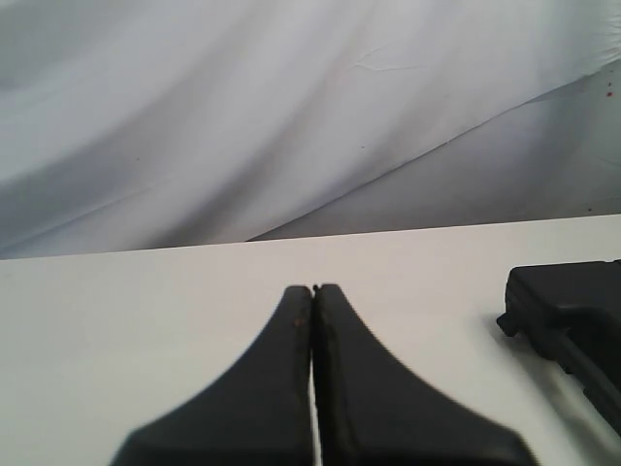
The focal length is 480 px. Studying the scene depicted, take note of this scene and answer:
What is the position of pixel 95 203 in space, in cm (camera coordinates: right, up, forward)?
(-38.6, 1.5, 87.1)

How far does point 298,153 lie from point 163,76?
0.907 ft

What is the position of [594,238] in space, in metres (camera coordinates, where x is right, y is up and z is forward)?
(0.394, -0.037, 0.666)

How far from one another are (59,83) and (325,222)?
1.773 ft

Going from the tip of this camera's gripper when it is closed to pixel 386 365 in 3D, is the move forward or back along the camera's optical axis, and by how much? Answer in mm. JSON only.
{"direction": "back", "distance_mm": 42}

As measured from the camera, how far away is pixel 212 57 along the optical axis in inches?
32.46

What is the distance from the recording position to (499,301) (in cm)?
53.2

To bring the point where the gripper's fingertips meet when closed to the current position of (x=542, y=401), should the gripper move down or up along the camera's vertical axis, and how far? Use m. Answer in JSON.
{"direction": "down", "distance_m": 0.123}

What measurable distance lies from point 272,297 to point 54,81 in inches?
21.09

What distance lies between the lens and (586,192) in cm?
103.9

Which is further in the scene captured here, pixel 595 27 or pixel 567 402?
pixel 595 27

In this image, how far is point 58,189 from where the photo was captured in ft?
2.79

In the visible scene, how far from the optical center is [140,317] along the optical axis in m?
0.54

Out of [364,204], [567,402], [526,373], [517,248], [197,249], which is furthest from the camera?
[364,204]

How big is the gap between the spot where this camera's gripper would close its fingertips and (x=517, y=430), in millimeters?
322

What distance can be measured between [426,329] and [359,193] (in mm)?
512

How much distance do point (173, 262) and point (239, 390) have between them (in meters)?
0.62

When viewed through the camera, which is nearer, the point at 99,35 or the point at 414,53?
the point at 99,35

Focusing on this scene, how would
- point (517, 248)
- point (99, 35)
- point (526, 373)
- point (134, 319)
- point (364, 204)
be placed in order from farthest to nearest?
point (364, 204) → point (99, 35) → point (517, 248) → point (134, 319) → point (526, 373)

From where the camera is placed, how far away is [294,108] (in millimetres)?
886

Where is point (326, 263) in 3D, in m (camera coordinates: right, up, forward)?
(0.024, -0.070, 0.637)

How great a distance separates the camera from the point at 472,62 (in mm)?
909

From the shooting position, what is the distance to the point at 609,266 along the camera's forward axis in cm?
47.9

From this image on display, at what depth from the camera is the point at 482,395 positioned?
1.318ft

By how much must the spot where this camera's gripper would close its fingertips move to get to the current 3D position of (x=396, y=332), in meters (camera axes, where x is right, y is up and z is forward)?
(0.088, -0.091, 0.369)

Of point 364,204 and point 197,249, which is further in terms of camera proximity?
point 364,204

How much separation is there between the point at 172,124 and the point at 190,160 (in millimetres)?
71
